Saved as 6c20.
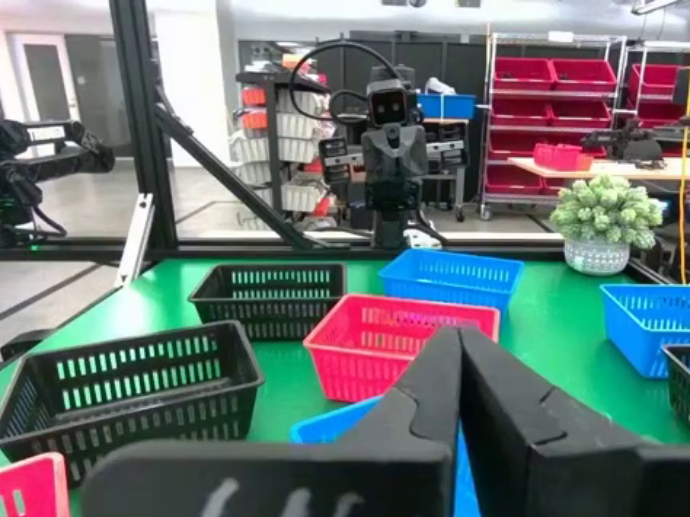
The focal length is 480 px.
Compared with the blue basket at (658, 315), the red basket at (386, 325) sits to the left in the photo.
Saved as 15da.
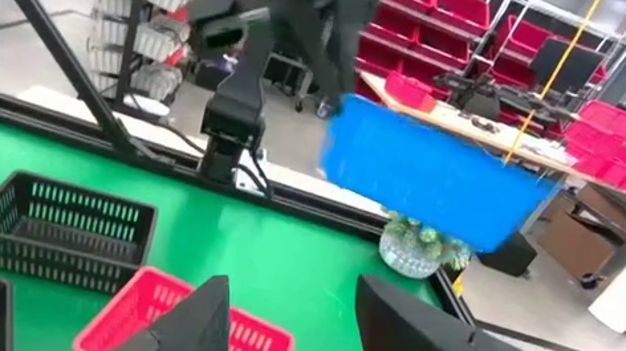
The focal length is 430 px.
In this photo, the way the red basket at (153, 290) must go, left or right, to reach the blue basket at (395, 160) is right.
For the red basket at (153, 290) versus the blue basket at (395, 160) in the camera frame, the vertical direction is down.
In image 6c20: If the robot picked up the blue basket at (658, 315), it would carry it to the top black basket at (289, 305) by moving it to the left in the frame.
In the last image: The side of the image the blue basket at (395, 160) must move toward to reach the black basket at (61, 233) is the left.
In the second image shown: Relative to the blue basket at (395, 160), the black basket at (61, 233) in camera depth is farther.
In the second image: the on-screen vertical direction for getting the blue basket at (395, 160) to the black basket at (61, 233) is down
